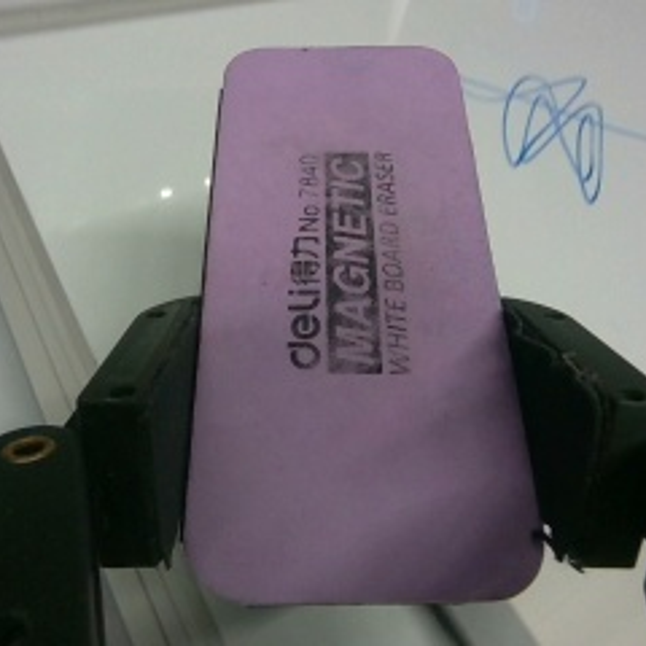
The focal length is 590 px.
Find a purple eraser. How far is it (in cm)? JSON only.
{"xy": [362, 491], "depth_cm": 8.1}
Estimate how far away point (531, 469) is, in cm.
8.3
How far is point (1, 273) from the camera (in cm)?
16.7
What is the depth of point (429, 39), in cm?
27.5
